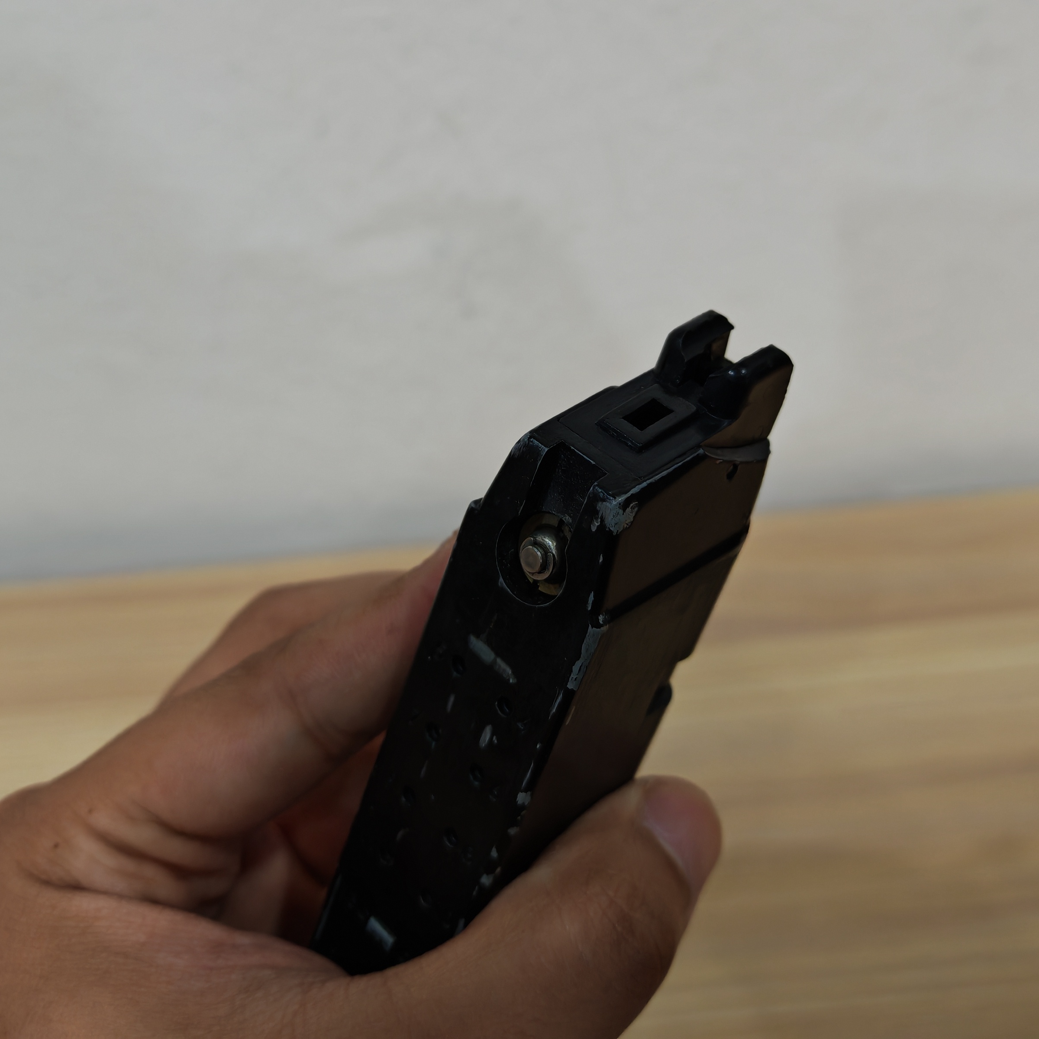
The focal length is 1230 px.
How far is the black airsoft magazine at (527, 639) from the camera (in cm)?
17.3
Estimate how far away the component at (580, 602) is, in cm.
17.3
